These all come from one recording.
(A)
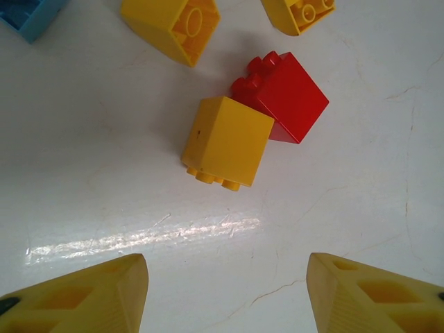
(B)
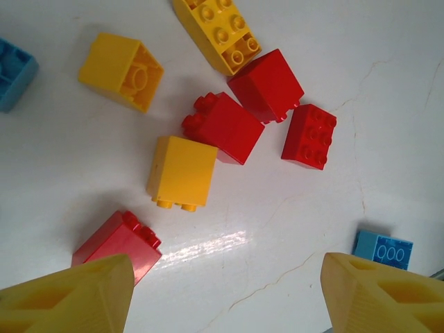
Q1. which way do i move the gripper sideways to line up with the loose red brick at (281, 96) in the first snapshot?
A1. right

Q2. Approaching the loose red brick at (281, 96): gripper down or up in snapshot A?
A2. up

